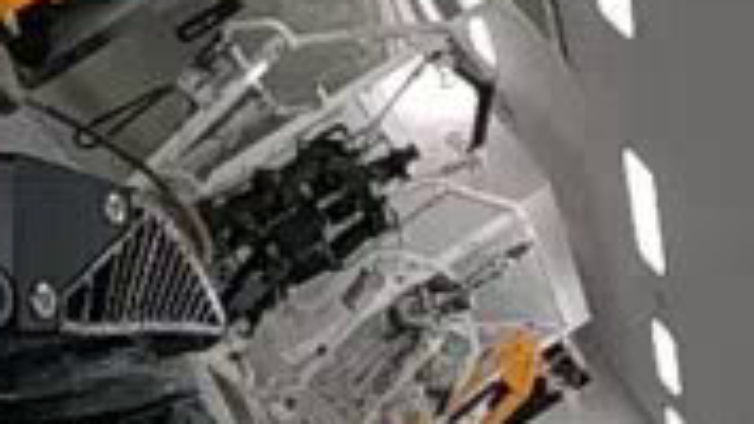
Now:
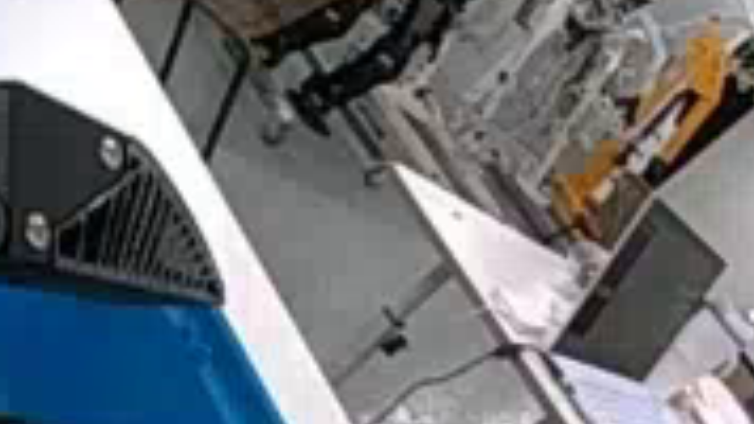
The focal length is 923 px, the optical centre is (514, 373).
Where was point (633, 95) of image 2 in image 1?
[445, 387]
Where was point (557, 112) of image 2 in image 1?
[371, 388]
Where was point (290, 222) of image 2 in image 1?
out of view
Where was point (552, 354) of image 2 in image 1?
out of view
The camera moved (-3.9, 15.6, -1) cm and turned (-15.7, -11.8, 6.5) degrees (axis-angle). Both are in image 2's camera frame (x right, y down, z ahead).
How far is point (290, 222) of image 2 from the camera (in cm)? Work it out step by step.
Match in image 1: out of view, so can't triangulate
Depth by eye ≈ 281.6 cm
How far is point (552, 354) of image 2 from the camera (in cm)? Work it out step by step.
Match in image 1: out of view, so can't triangulate
Depth by eye ≈ 112.2 cm
